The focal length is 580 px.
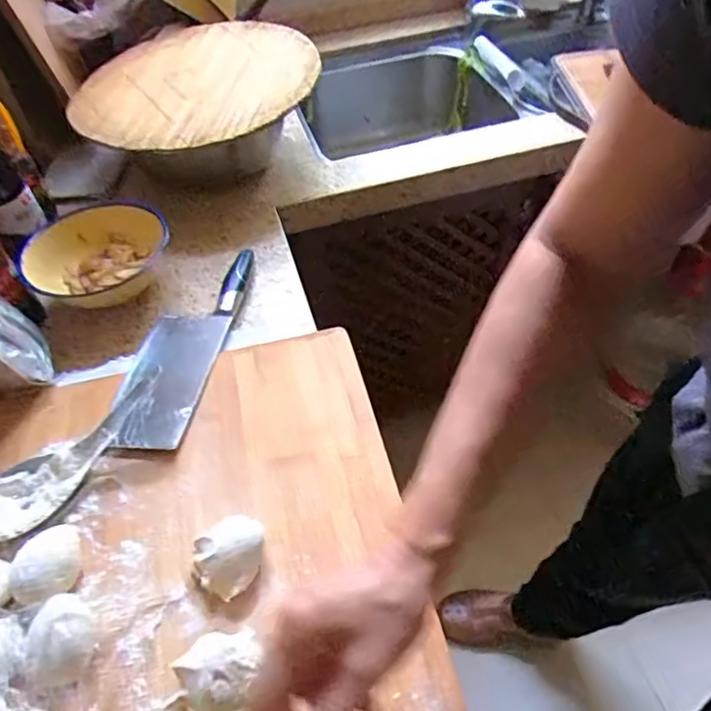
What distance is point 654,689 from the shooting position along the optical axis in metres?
0.796

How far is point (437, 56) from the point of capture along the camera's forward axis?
1.148m

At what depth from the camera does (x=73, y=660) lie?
0.429 meters

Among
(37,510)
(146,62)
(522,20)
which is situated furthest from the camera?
(522,20)

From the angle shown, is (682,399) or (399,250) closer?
(682,399)

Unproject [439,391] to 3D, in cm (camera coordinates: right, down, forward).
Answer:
(14.5, 6.2, 100.3)

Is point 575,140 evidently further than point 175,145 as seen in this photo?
Yes

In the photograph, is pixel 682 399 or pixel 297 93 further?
pixel 297 93

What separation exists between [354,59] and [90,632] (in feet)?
3.512

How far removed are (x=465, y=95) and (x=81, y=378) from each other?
3.104 feet

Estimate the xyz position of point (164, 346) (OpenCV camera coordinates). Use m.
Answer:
(-0.213, -0.010, 0.646)

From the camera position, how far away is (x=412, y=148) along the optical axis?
2.919 feet

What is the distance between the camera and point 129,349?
2.205 feet

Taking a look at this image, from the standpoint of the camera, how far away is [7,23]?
0.778 meters

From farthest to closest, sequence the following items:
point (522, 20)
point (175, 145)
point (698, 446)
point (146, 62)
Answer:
point (522, 20)
point (146, 62)
point (175, 145)
point (698, 446)

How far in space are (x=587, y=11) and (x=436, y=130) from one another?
363 mm

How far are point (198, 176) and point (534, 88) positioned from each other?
0.599 meters

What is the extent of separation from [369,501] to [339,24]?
0.948 metres

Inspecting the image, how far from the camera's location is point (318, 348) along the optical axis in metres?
0.633

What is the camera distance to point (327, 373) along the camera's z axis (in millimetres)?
618

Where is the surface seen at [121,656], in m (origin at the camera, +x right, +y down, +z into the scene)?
(-0.179, 0.231, 0.444)

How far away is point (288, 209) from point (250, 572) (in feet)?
1.739

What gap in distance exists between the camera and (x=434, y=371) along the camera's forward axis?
100.3cm
